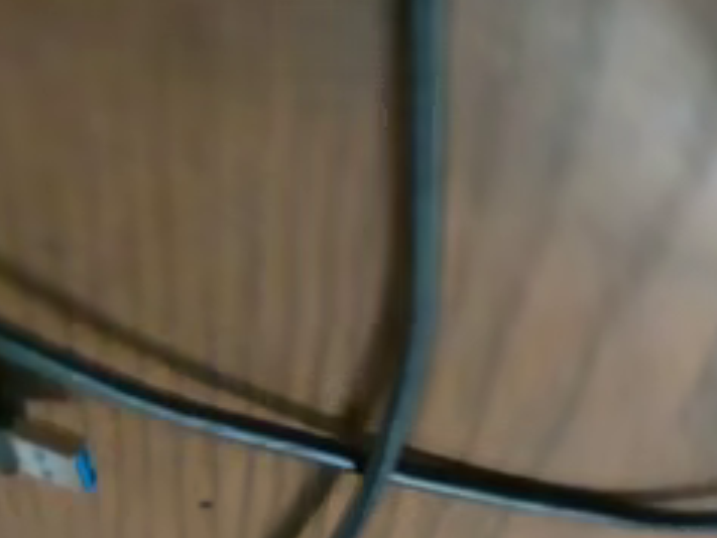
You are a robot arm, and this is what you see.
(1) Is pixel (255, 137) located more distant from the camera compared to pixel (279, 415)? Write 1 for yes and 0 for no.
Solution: 0
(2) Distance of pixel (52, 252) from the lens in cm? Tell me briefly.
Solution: Roughly 14.4 cm from the viewpoint.
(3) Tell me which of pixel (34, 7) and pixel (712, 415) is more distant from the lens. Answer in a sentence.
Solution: That's pixel (712, 415).
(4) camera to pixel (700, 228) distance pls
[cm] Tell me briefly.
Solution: Depth: 12.9 cm.
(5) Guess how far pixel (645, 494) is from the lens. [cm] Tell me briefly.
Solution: About 17.1 cm from the camera.
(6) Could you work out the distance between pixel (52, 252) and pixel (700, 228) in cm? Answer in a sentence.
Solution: It's about 9.0 cm.
